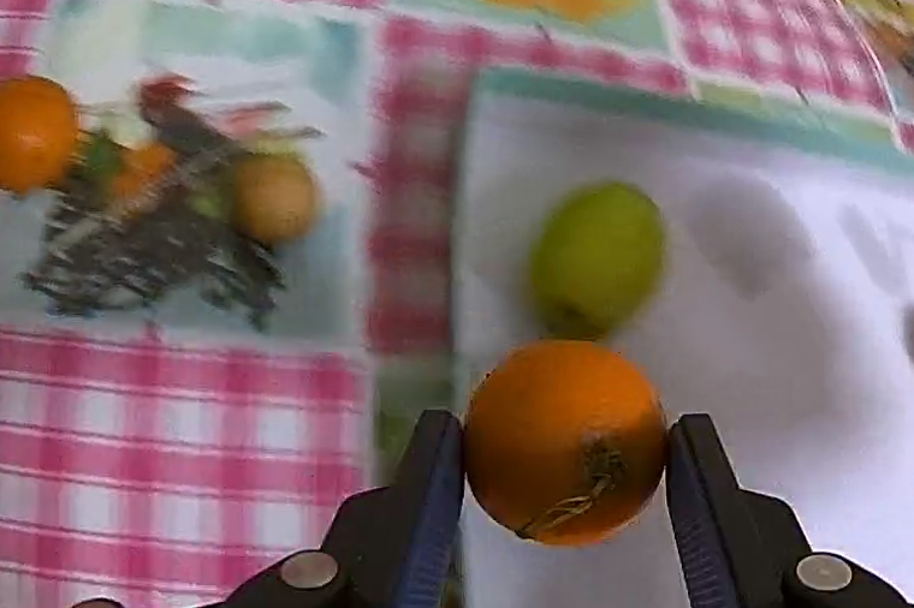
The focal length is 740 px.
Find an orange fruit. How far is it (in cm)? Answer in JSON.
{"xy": [567, 434], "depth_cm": 10.9}
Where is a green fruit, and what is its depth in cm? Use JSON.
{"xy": [600, 244], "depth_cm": 20.1}
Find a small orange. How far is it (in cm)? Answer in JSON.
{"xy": [18, 131], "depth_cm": 16.4}
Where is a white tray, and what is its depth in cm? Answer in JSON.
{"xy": [814, 244], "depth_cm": 28.0}
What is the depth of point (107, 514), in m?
0.157
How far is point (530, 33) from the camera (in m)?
0.270
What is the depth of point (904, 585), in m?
0.229
